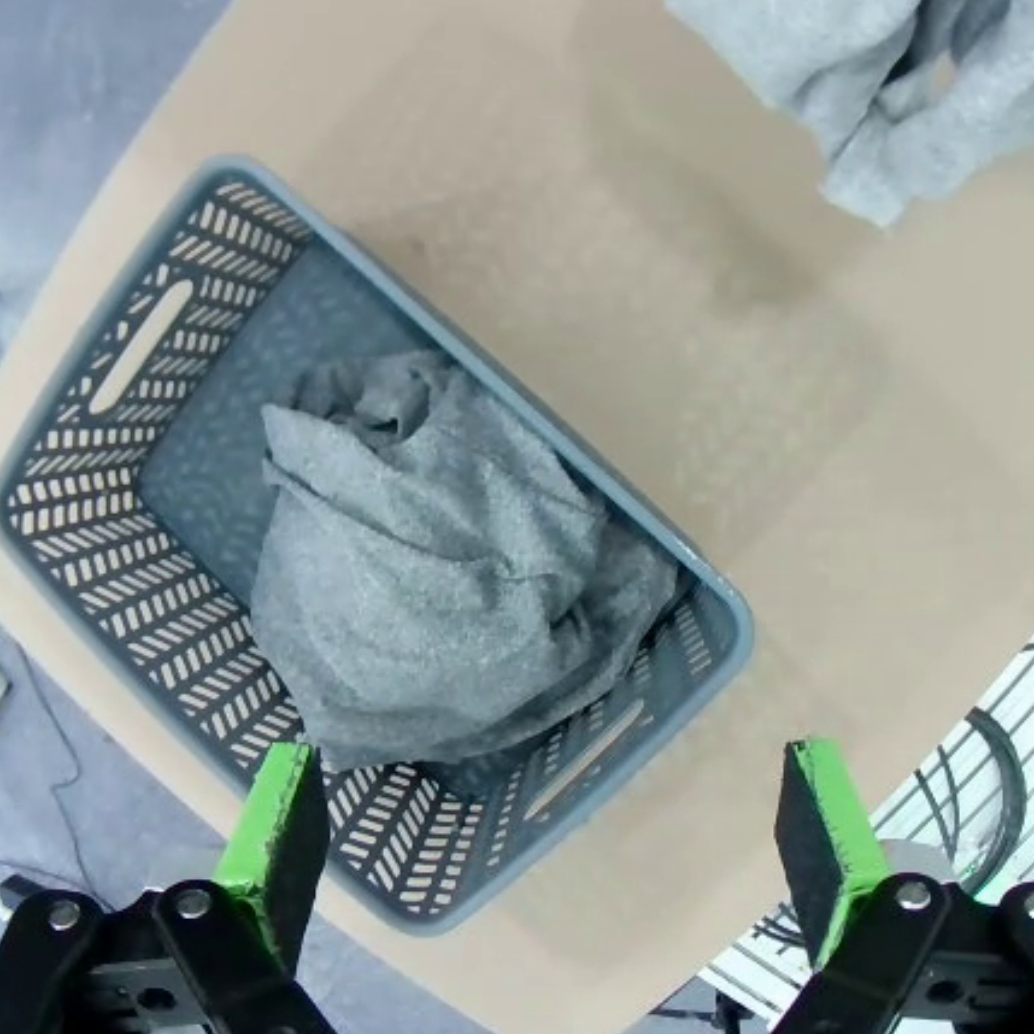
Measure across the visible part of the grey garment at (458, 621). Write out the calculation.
Physical size ~ 20.3 cm
Endpoints: (268, 446), (562, 717)
Apparent size = sqrt((562 - 268)**2 + (717 - 446)**2) = 400 px
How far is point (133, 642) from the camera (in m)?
0.39
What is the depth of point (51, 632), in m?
0.52
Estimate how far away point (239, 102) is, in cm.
46.2
